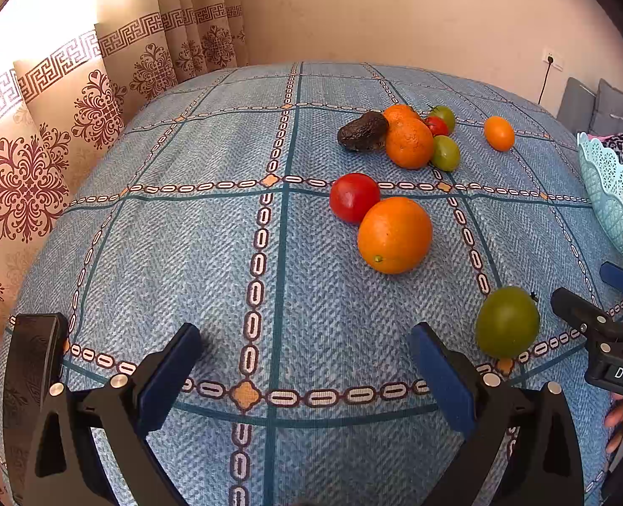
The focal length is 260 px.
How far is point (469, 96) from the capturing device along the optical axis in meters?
0.322

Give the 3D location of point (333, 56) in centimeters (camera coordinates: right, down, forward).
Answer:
(10.4, -85.5, 89.2)

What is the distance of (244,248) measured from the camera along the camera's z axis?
0.147 meters

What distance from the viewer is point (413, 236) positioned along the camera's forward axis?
0.125 meters

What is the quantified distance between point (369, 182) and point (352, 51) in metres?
1.110

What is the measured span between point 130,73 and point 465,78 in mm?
719

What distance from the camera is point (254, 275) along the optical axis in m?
0.136

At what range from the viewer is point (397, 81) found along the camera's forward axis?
1.077 ft

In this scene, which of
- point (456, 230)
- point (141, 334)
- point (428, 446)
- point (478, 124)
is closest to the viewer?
point (428, 446)

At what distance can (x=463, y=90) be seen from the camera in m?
0.344

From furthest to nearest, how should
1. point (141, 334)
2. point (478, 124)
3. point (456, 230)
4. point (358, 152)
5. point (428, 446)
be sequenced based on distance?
point (478, 124)
point (358, 152)
point (456, 230)
point (141, 334)
point (428, 446)

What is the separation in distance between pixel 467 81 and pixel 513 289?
532mm

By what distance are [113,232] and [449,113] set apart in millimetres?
328

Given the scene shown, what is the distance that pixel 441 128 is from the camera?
0.672 ft

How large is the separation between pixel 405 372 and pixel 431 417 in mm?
26

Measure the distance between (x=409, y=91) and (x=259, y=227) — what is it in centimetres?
31.0

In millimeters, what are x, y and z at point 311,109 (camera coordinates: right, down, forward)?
(1, -150, 243)

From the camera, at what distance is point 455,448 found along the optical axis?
0.078 m

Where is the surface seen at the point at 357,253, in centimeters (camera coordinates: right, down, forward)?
(2.6, 0.0, 14.6)

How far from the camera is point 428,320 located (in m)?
0.118

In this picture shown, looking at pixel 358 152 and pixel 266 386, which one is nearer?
pixel 266 386

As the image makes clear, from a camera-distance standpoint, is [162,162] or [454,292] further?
[162,162]

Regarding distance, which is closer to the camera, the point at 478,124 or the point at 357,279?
the point at 357,279
